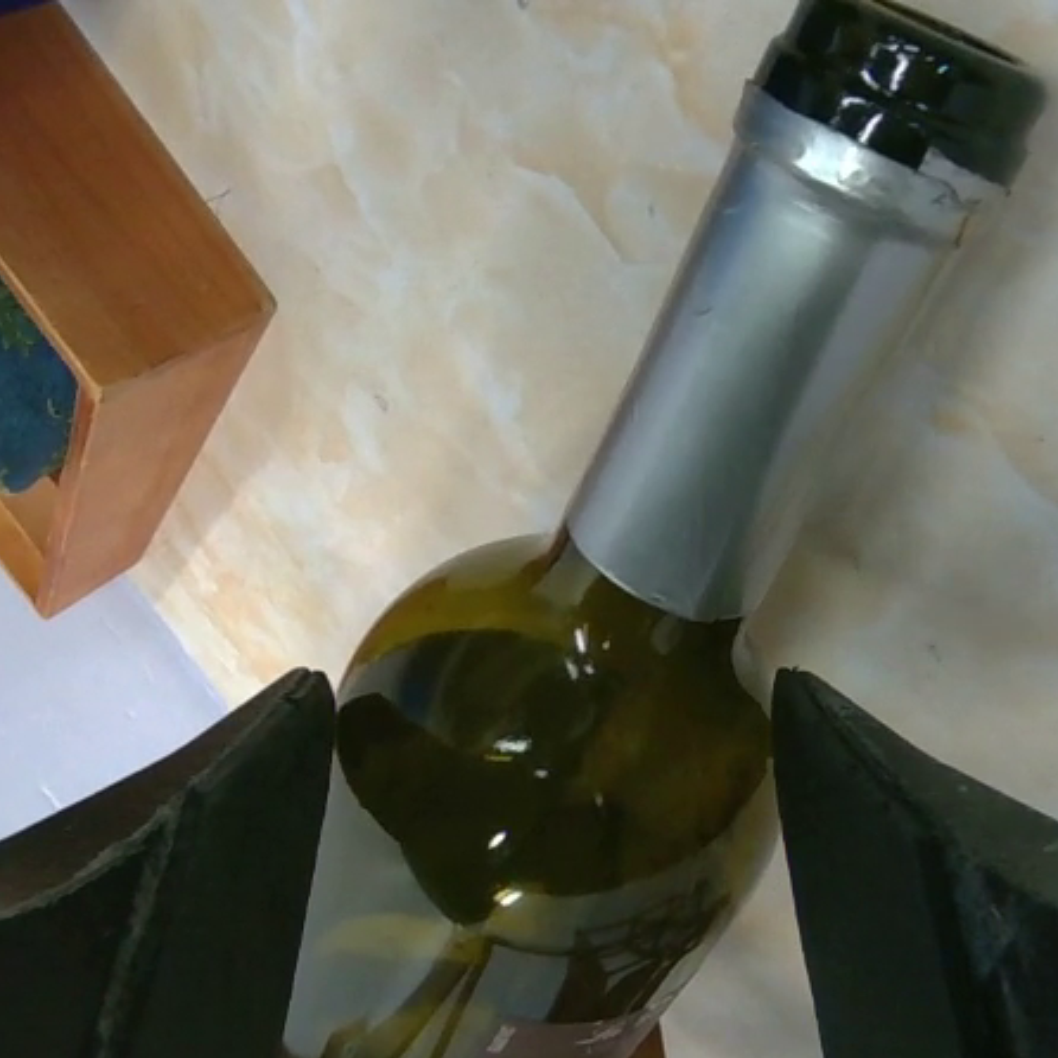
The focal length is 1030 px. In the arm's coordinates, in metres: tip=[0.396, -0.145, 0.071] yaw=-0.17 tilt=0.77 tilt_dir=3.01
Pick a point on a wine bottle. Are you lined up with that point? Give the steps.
Wine bottle: pixel (546, 840)
Spot straight below the gripper: (553, 702)
Error right in the picture ≈ 0.017 m
Error up in the picture ≈ 0.008 m (measured in the arm's xy plane; from this camera angle, the point appears below the landing spot)
Picture right, in the arm's axes = (cos(yaw), sin(yaw)) = (cos(-0.17), sin(-0.17)) = (0.986, -0.169)
Picture up, in the arm's axes = (-sin(yaw), cos(yaw)) = (0.169, 0.986)
Move = error right × picture right + error up × picture up = 0.017 × (0.986, -0.169) + 0.008 × (0.169, 0.986) = (0.018, 0.005) m
New position = tip + move = (0.396, -0.145) + (0.018, 0.005) = (0.414, -0.140) m
Length of the move = √(0.018² + 0.005²) = 0.019 m
Lined up (within 0.02 m)? 0.019 < 0.02, so yes
